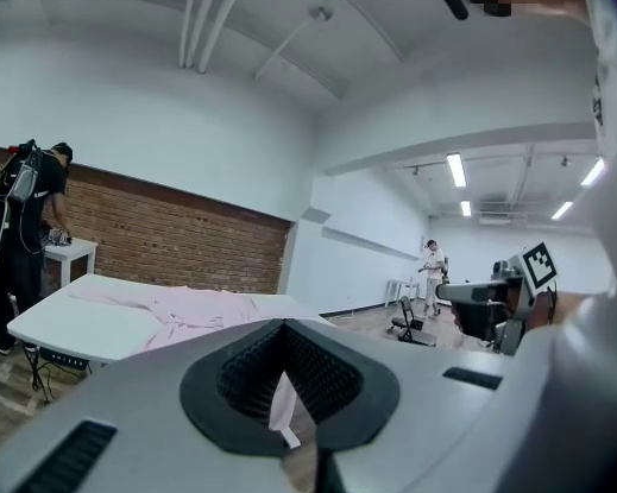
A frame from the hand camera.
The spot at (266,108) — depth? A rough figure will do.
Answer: ~1.79 metres.
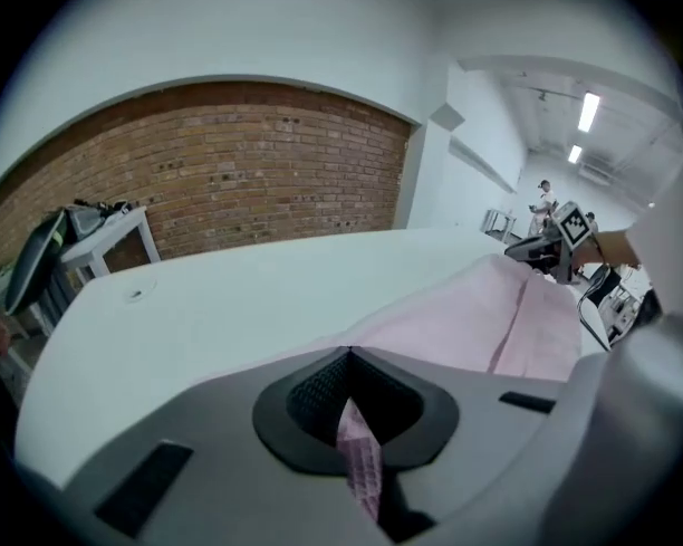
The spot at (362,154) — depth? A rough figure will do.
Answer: ~1.18 metres.
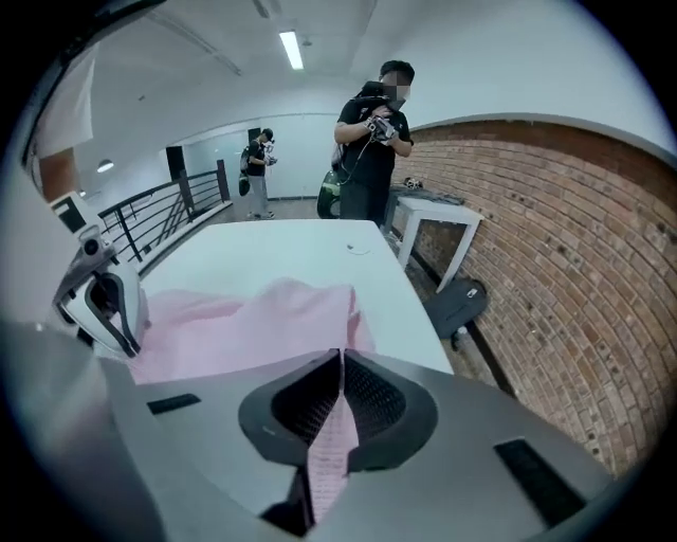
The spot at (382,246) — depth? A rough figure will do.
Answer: ~0.39 metres.
